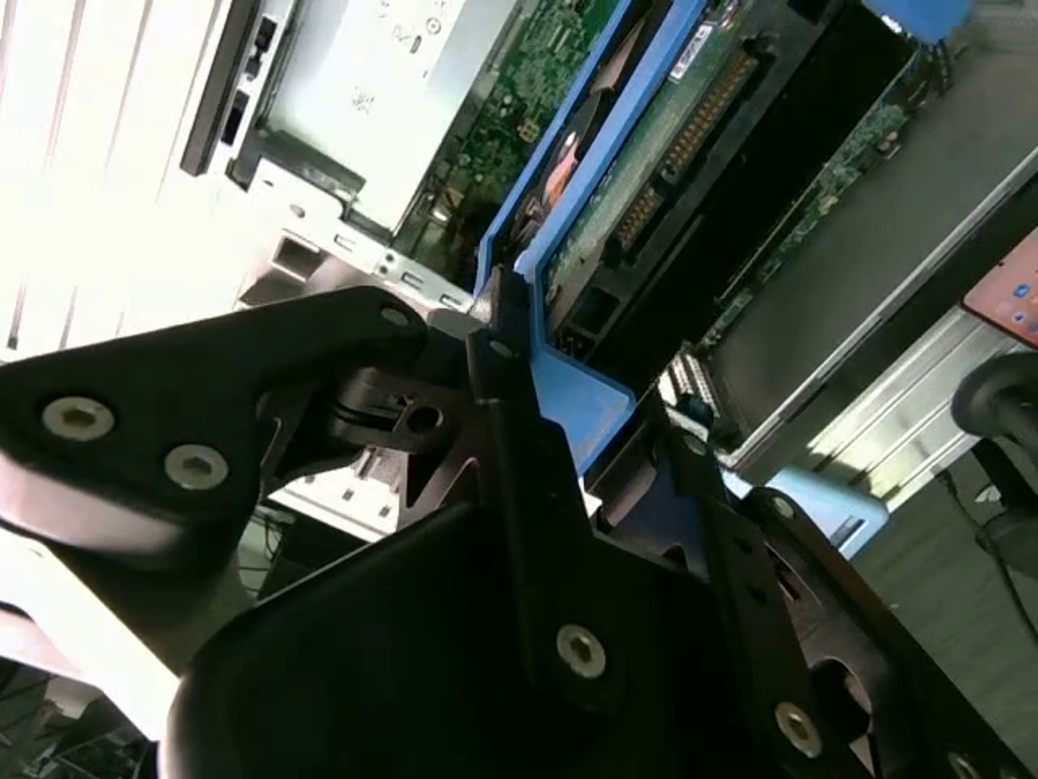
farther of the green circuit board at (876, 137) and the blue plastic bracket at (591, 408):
the green circuit board
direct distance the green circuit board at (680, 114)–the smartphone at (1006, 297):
19.8 in
